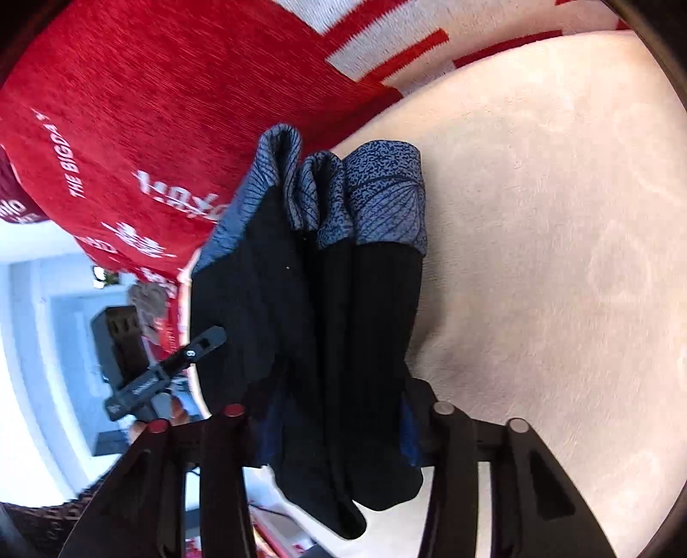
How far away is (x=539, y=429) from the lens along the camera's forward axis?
0.081 meters

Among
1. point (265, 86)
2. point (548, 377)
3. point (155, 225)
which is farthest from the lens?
point (155, 225)

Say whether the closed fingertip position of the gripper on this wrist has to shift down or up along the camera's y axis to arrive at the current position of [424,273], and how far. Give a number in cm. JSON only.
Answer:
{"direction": "up", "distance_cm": 4.8}

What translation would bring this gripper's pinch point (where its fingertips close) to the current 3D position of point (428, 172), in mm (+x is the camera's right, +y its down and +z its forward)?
(48, -104, 1)

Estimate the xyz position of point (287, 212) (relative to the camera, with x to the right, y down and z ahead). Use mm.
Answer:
(-23, -35, 109)

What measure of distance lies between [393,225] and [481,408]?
0.310 ft

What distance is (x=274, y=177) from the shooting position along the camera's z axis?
10.7 cm

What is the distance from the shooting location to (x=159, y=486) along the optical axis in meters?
0.043

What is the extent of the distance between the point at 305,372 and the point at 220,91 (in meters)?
0.167

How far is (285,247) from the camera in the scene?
110 millimetres

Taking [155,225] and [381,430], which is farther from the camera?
[155,225]

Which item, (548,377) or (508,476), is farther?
(548,377)

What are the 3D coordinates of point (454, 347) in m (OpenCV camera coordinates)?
(0.056, 0.026, 0.119)

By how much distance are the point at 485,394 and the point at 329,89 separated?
17.9 cm

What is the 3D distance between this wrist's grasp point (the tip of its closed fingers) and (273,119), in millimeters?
157

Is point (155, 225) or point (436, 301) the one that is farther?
point (155, 225)

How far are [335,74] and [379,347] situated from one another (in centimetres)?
14.0

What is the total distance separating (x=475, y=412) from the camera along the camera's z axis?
0.351ft

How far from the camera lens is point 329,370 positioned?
4.09 inches

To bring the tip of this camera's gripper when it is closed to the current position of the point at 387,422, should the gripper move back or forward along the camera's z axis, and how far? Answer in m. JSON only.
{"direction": "back", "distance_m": 0.033}

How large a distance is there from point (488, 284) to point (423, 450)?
3.11 inches

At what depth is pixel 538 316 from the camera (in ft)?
0.292

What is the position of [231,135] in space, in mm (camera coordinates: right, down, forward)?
(-78, -115, 155)

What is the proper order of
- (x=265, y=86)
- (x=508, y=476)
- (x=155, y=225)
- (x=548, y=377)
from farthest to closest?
1. (x=155, y=225)
2. (x=265, y=86)
3. (x=548, y=377)
4. (x=508, y=476)

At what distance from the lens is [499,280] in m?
0.104

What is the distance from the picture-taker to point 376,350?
101mm

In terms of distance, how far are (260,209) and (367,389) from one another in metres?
0.091
